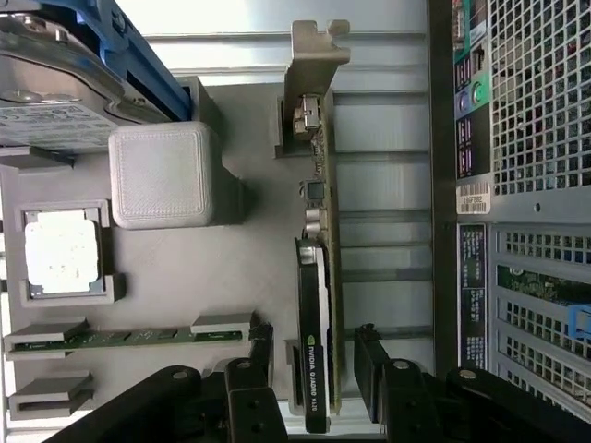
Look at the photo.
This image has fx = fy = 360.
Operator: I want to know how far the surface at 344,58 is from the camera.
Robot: 0.119 m.
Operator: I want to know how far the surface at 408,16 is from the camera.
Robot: 0.241 m.
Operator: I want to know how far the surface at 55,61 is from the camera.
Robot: 0.103 m.
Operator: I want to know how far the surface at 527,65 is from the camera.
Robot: 0.159 m.
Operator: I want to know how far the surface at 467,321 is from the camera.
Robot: 0.230 m.
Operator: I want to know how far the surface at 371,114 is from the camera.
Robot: 0.243 m.
